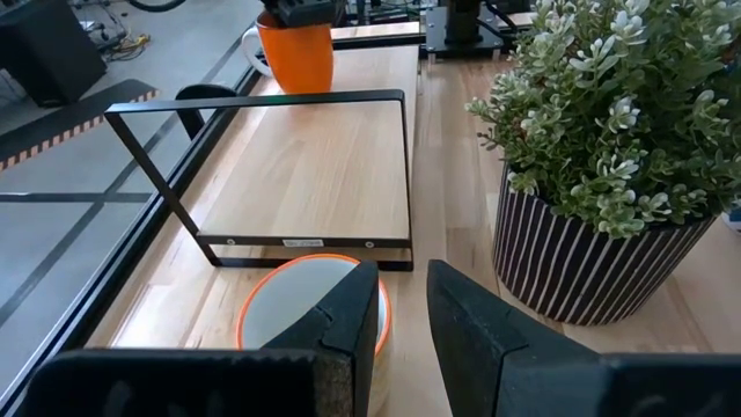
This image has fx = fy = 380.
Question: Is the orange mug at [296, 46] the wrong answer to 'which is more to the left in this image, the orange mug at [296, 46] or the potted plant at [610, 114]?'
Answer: no

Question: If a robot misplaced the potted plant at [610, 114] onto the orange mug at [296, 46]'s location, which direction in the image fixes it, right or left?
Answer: right

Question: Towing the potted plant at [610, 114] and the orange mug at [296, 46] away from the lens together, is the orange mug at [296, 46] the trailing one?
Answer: no

